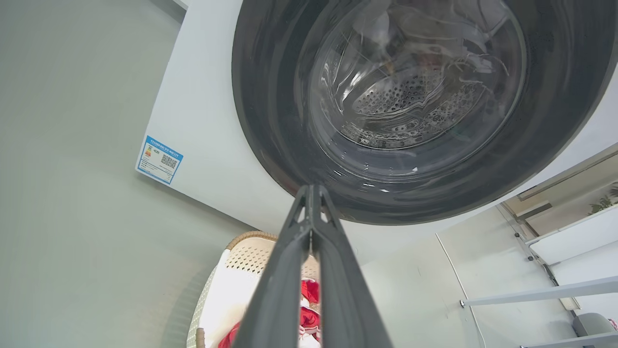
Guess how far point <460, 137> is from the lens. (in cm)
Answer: Close to 39.8 centimetres.
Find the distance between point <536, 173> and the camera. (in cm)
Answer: It's about 37.4 centimetres away.
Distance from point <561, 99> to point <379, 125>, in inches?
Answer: Roughly 9.8 inches in a straight line.
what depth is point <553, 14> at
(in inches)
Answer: About 9.5 inches from the camera.
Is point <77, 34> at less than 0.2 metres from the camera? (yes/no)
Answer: No
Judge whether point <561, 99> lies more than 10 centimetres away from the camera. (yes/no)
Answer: Yes
